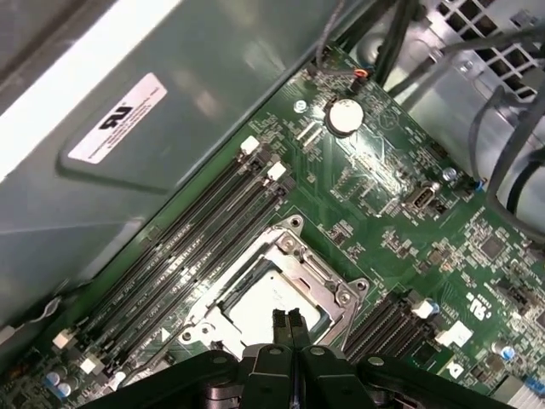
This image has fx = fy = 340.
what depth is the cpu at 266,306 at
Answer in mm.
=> ~198 millimeters
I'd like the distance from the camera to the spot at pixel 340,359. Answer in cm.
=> ~10.8 centimeters
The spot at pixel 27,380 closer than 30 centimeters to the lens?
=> yep
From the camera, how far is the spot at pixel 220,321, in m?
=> ~0.198 meters
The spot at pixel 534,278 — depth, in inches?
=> ~8.4 inches
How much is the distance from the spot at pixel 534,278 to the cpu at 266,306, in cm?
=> ~17.3 centimeters
